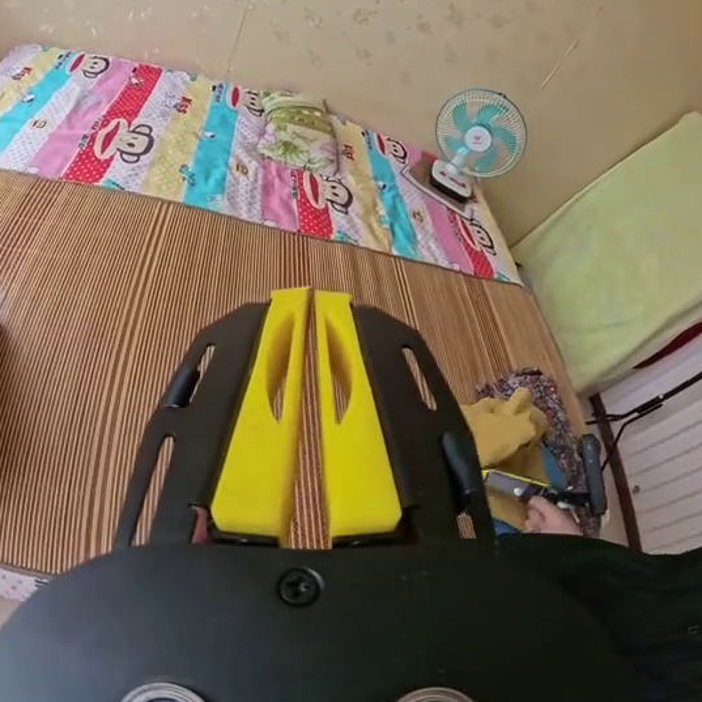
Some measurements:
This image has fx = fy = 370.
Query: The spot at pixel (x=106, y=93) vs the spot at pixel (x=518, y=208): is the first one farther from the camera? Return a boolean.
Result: False
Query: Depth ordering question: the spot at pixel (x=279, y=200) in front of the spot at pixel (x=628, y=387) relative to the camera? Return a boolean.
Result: True
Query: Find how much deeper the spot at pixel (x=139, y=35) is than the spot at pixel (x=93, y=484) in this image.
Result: About 510 mm.
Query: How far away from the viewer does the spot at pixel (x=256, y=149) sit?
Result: About 1233 mm.
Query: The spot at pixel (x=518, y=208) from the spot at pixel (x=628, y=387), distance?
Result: About 1498 mm.
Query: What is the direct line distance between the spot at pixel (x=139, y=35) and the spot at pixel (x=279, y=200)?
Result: About 1131 mm.
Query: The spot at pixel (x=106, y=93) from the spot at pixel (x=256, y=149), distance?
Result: About 684 mm.
